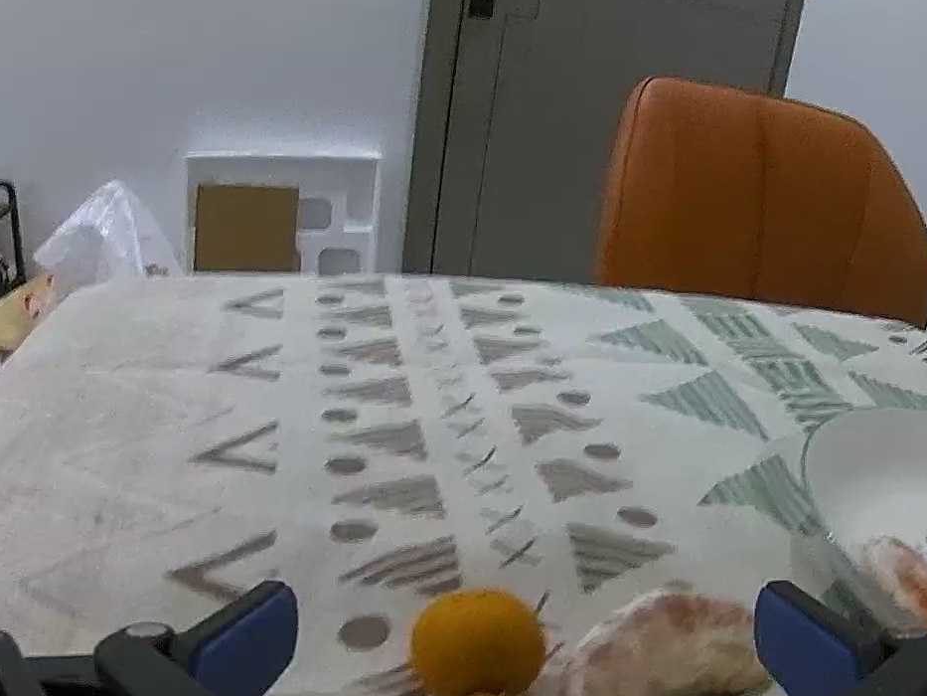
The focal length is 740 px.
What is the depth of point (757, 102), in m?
0.82
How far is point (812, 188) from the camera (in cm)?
82.2
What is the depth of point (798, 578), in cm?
30.0
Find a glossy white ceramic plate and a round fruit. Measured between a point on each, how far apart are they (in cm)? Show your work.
Glossy white ceramic plate: pixel (898, 473), depth ≈ 36.3 cm
Round fruit: pixel (474, 640), depth ≈ 21.8 cm
Offset in the image plane ≈ 21.9 cm
Depth offset = 36.3 − 21.8 = 14.5 cm
Straight-line distance = √(offset in the image plane² + depth offset²) = √(21.9² + 14.5²) = 26.3 cm
